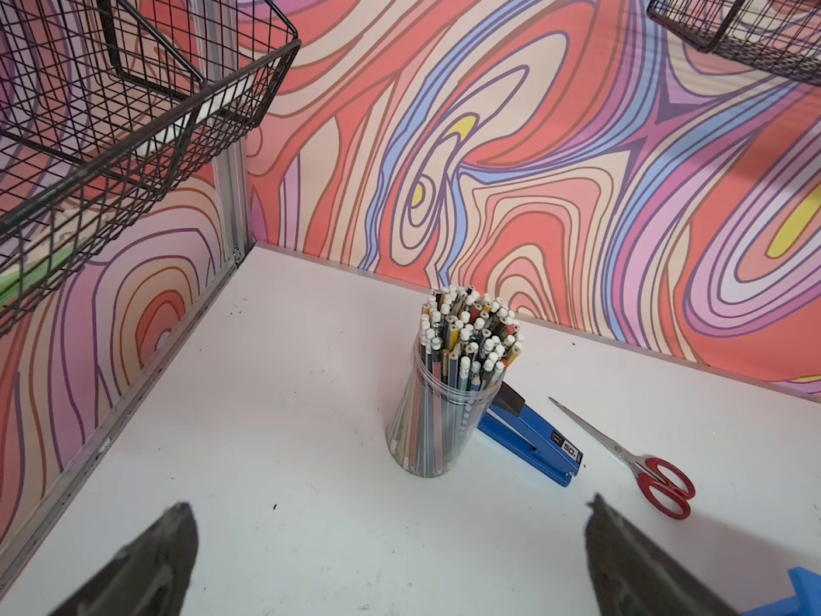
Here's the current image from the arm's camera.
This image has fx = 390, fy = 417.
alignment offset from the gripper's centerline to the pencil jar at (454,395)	Right: 5.6 centimetres, down: 12.1 centimetres.
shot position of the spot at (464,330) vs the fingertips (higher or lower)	Higher.
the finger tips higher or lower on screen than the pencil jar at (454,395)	Lower.
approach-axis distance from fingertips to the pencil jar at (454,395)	19.4 centimetres.
